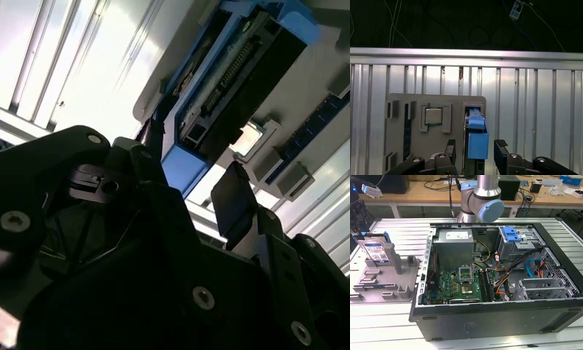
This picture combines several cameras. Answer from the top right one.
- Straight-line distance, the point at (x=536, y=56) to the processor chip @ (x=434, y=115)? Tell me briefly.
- About 24.9 centimeters, straight-line.
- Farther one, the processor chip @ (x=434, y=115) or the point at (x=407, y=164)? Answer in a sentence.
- The processor chip @ (x=434, y=115) lies farther out.
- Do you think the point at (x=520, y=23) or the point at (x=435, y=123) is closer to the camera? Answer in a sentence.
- Pretty sure it's the point at (x=435, y=123).
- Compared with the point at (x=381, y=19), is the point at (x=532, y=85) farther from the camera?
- no
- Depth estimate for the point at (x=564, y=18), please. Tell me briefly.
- 113.2 centimeters from the camera.
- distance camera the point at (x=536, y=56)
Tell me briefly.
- About 30.6 centimeters.
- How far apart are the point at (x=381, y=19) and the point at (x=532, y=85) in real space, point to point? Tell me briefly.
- Around 132.7 centimeters.
